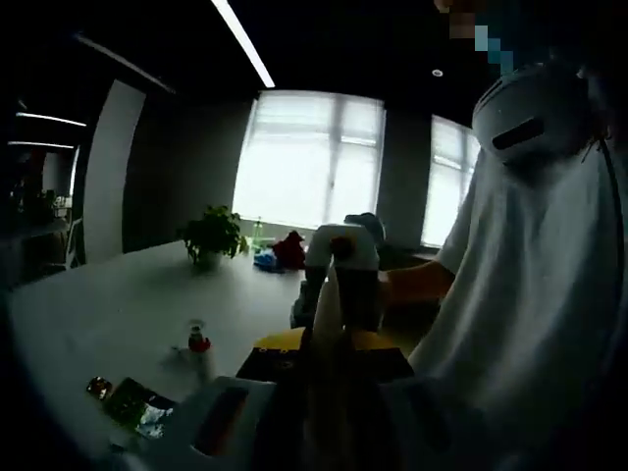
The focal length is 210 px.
If you stretched a string from the spot at pixel (263, 223) straight to the spot at pixel (245, 214), how long would it be? [metres] Digits only.

0.30

How far does the camera sit from the spot at pixel (433, 136)? [metres] Digits only.

2.28

Say the depth of the spot at pixel (232, 102). [metres] Digits only.

2.33

Can you tell how far the spot at pixel (263, 223) is from the camera? [metres] Digits only.

2.53

Range to the spot at pixel (264, 177)? [metres] Digits only.

2.53

how far away is the spot at pixel (297, 168) from the camera in this shot
[metres] Digits only.

2.50

